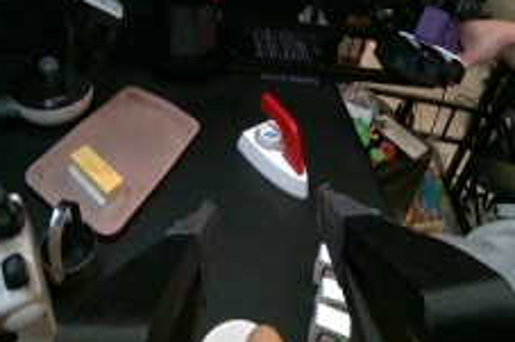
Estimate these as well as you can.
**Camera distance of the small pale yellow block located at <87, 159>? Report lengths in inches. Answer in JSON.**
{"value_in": 16.9}

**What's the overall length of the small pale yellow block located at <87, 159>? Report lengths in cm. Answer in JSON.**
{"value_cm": 7.0}

